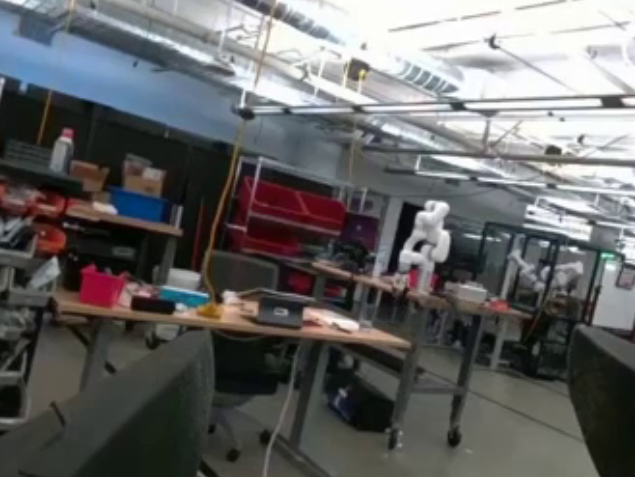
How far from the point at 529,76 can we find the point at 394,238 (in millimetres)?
1743

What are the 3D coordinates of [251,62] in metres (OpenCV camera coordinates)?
(-0.538, -1.446, 5.181)

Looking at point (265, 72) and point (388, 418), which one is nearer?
point (388, 418)

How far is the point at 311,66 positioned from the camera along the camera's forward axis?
5249mm

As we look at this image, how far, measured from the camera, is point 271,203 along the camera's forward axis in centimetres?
514.2

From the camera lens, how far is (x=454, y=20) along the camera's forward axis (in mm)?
4634

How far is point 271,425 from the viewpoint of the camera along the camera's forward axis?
3555mm

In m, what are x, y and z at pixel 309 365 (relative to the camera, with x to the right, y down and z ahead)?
(-0.041, 0.690, 3.381)

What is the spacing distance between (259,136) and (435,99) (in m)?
1.516

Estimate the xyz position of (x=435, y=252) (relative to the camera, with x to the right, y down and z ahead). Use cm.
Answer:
(71.5, 8.2, 378.3)

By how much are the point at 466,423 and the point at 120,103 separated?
3.628 metres

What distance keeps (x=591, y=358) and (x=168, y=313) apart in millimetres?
2436

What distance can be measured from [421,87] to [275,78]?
1.241 metres

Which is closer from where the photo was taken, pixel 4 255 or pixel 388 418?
pixel 4 255

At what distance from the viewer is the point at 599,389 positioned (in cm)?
9.3

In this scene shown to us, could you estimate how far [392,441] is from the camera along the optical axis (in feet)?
12.244

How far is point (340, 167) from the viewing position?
564.6 centimetres

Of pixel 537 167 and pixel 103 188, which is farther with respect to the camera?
pixel 537 167

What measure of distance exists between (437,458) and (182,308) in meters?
2.040

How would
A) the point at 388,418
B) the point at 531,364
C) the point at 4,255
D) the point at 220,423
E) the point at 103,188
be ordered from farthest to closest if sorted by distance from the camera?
the point at 531,364 → the point at 103,188 → the point at 388,418 → the point at 220,423 → the point at 4,255

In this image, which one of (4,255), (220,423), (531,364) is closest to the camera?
(4,255)

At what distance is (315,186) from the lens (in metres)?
5.435

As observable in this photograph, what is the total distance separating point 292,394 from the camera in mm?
3519
